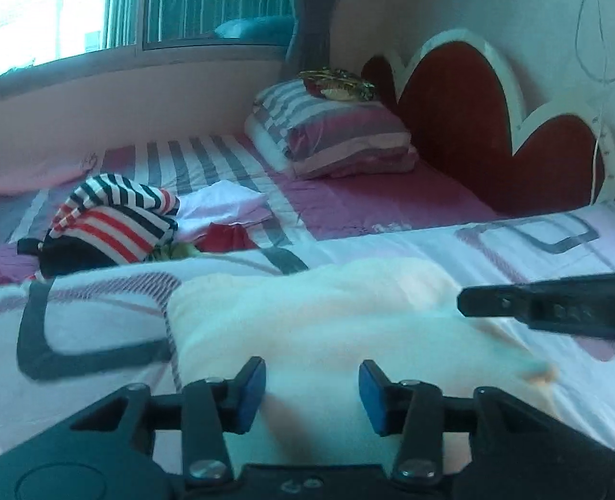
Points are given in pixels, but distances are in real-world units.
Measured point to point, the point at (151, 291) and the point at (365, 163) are 1.086 meters apart.
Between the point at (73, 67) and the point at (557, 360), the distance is 1.909 meters.
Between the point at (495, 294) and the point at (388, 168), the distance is 1.177 meters.
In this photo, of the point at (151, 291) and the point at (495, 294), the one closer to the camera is the point at (495, 294).
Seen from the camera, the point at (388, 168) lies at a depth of 1.288 meters.
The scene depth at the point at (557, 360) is 0.237 meters.
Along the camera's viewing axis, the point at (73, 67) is 1.236 meters out.
